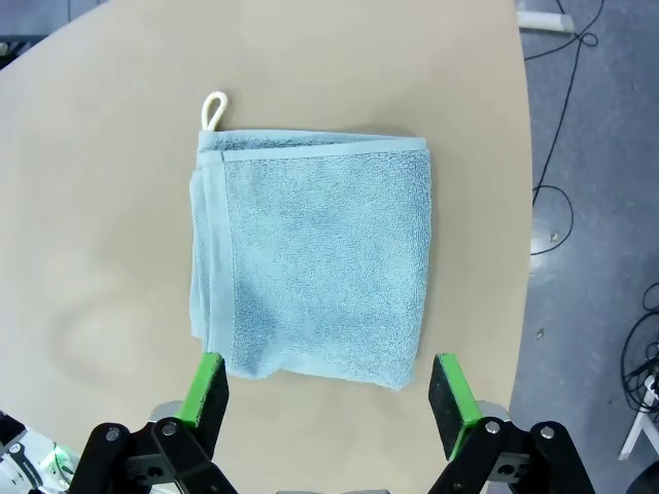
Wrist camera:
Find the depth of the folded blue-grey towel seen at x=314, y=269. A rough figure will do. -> 10 in
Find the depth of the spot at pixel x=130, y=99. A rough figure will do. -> 11 in
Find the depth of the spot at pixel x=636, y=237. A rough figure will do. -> 39 in
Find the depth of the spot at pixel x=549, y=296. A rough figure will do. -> 45 in
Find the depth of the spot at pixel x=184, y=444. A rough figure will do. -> 3 in
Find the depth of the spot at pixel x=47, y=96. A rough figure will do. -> 12 in
